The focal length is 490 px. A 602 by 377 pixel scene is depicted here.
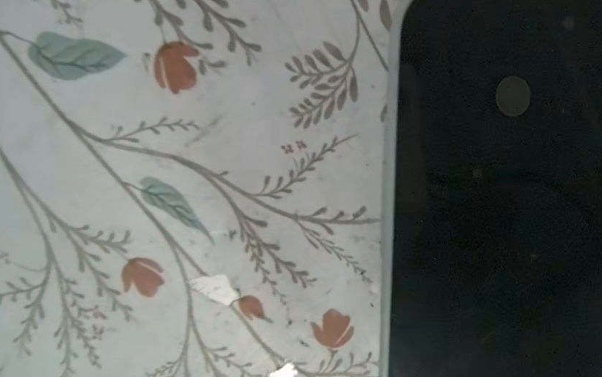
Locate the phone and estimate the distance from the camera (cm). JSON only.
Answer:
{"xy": [522, 249], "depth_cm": 13.1}

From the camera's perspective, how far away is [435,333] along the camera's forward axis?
0.458 feet

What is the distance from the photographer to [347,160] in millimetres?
138

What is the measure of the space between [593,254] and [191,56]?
0.406ft

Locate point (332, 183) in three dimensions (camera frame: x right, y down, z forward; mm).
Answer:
(10, -1, 140)

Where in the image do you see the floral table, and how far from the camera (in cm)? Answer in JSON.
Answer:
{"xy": [55, 22], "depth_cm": 14.8}

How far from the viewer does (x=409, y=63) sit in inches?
5.16

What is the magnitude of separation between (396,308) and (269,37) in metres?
0.08

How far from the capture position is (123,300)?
156 millimetres

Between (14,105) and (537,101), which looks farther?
(14,105)

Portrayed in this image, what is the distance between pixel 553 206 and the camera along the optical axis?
0.13m

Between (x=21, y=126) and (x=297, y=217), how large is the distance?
0.08 meters

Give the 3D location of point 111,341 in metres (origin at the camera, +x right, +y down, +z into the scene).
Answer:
(-0.053, 0.043, 0.158)

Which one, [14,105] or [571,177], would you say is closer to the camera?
[571,177]

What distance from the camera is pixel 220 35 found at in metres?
0.14

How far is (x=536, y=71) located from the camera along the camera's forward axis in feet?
0.41

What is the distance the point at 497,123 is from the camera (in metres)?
0.13

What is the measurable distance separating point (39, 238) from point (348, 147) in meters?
0.09
